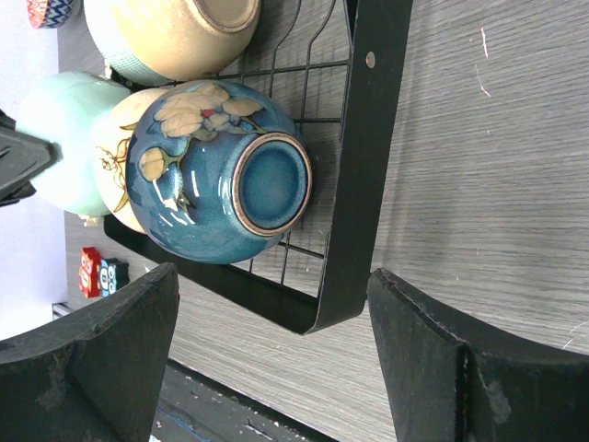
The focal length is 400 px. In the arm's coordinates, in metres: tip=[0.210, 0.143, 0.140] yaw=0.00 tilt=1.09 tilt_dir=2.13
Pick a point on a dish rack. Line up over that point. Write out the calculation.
Dish rack: at (270, 294)
Going straight down, the gripper lands at: (430, 252)
Offset right in the image ≈ -0.104 m
Offset up in the image ≈ -0.035 m
Image right, in the arm's axes = (cos(yaw), sin(yaw)) = (cos(0.00), sin(0.00)) = (1.000, 0.000)
Image up, in the arm's axes = (-sin(yaw), cos(yaw)) = (0.000, 1.000)
Move = offset right · image right + offset up · image up = -0.104 · (1.000, 0.000) + (-0.035) · (0.000, 1.000) = (-0.104, -0.035) m
Target = tip + move = (0.210, 0.143) + (-0.104, -0.035) = (0.106, 0.108) m
Length of the move = √((-0.104)² + (-0.035)²) = 0.110 m
Lined up already (within 0.02 m)? 0.110 ≥ 0.02, so no
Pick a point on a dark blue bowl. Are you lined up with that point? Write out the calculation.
Dark blue bowl: at (218, 172)
Going straight down, the gripper lands at: (430, 252)
Offset right in the image ≈ -0.064 m
Offset up in the image ≈ 0.044 m
Image right, in the arm's axes = (cos(yaw), sin(yaw)) = (cos(0.00), sin(0.00)) = (1.000, 0.000)
Image up, in the arm's axes = (-sin(yaw), cos(yaw)) = (0.000, 1.000)
Move = offset right · image right + offset up · image up = -0.064 · (1.000, 0.000) + 0.044 · (0.000, 1.000) = (-0.064, 0.044) m
Target = tip + move = (0.210, 0.143) + (-0.064, 0.044) = (0.146, 0.187) m
Length of the move = √((-0.064)² + 0.044²) = 0.078 m
Lined up (within 0.02 m)? 0.078 ≥ 0.02, so no
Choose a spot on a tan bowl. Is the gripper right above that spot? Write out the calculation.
Tan bowl: at (186, 36)
Going straight down, the gripper lands at: (430, 252)
Offset right in the image ≈ -0.126 m
Offset up in the image ≈ 0.142 m
Image right, in the arm's axes = (cos(yaw), sin(yaw)) = (cos(0.00), sin(0.00)) = (1.000, 0.000)
Image up, in the arm's axes = (-sin(yaw), cos(yaw)) = (0.000, 1.000)
Move = offset right · image right + offset up · image up = -0.126 · (1.000, 0.000) + 0.142 · (0.000, 1.000) = (-0.126, 0.142) m
Target = tip + move = (0.210, 0.143) + (-0.126, 0.142) = (0.084, 0.285) m
Length of the move = √((-0.126)² + 0.142²) = 0.190 m
Lined up (within 0.02 m)? 0.190 ≥ 0.02, so no
